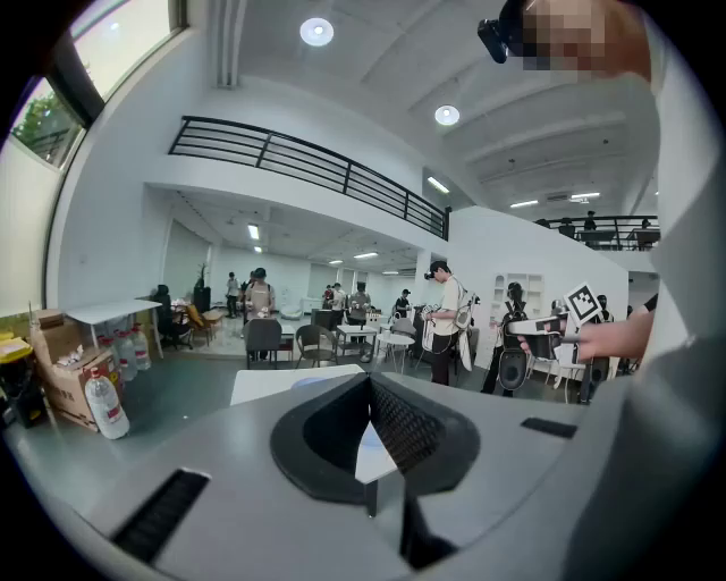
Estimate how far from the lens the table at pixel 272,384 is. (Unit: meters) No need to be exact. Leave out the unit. 0.7
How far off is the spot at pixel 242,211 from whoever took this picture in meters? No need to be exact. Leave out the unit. 3.0
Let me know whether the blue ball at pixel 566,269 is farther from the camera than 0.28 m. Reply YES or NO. not found
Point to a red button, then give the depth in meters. red button not found
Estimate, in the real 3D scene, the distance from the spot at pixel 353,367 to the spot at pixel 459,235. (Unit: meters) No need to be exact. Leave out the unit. 4.4
